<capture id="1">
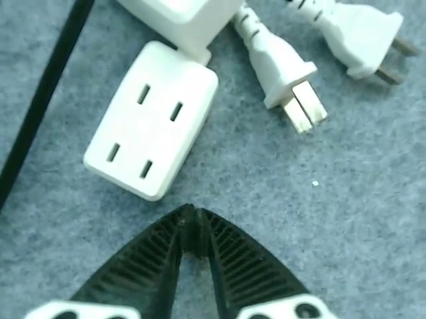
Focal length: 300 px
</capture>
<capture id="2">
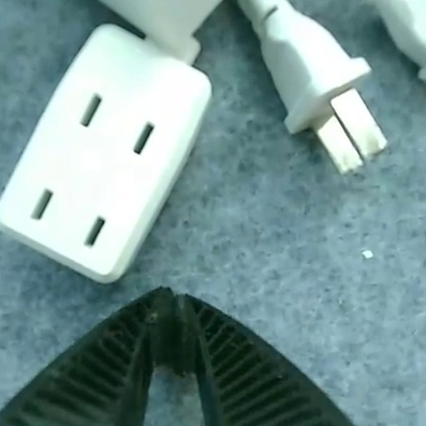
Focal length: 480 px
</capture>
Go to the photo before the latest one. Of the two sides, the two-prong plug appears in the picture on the right.
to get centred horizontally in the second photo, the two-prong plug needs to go left.
